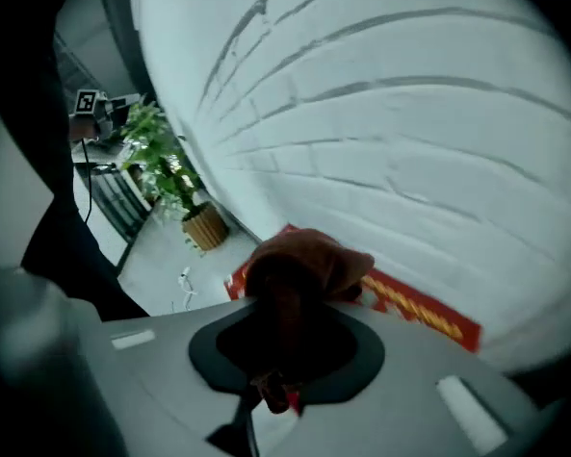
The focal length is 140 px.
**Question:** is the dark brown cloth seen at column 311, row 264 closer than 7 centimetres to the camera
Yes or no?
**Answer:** no

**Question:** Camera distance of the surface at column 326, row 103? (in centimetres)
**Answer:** It's roughly 15.2 centimetres from the lens.

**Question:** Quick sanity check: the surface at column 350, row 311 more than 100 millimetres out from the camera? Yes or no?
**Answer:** no

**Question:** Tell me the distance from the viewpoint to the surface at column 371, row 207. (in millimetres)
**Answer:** Depth: 198 millimetres.

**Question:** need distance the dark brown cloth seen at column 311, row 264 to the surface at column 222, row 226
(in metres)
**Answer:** Looks like 1.512 metres.

